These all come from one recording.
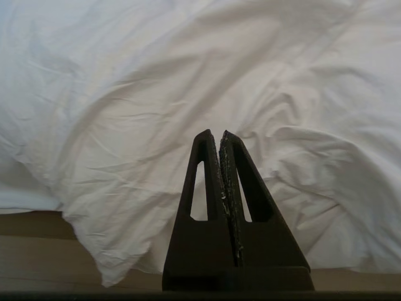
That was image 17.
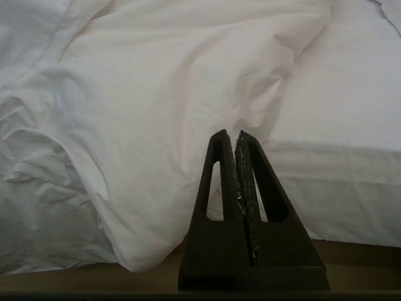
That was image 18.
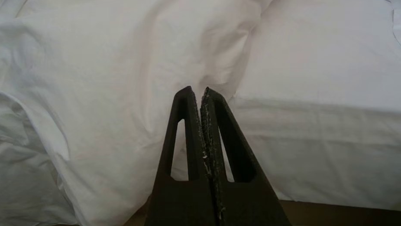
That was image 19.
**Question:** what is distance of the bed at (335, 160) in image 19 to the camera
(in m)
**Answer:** 0.448 m

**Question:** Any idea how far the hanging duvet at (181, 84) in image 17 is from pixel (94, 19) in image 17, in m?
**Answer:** 0.199 m

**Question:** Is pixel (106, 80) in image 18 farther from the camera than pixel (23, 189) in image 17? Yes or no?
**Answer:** no

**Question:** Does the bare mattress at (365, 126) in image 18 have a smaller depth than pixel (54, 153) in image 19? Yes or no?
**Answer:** no

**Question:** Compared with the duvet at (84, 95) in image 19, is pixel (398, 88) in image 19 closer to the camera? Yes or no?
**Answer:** no

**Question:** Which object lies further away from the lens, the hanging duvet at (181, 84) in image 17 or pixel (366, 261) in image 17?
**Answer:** pixel (366, 261) in image 17

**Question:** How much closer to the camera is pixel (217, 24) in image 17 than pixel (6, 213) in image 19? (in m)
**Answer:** 0.146 m

